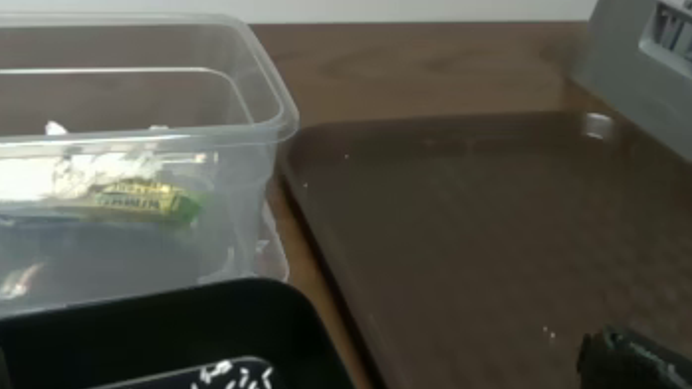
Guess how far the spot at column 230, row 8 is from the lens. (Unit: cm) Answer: 58.9 cm.
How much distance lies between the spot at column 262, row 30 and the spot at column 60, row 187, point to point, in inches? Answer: 14.6 in.
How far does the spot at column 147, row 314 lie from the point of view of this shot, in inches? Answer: 10.5 in.
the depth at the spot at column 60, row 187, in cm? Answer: 26.1 cm.
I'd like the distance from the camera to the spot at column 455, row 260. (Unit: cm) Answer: 37.5 cm.
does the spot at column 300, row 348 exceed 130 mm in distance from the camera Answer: Yes.
